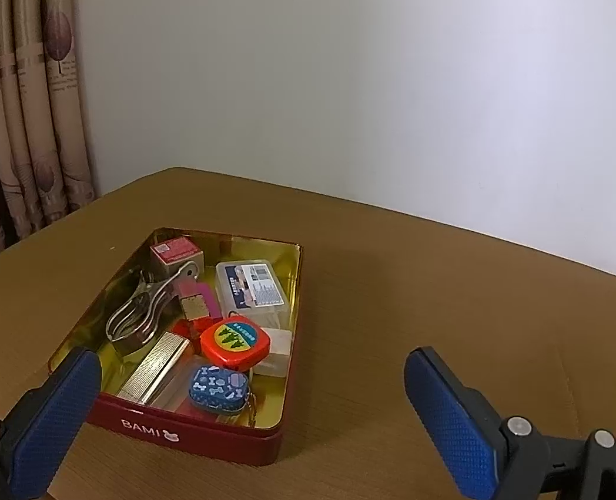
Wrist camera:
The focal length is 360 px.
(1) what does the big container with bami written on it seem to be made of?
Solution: metal
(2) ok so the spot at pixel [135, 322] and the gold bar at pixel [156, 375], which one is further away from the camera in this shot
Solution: The spot at pixel [135, 322]
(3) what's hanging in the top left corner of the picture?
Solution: a patterned curtain
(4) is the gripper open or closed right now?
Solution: the gripper is open.
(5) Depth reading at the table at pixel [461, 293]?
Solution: About 428 millimeters
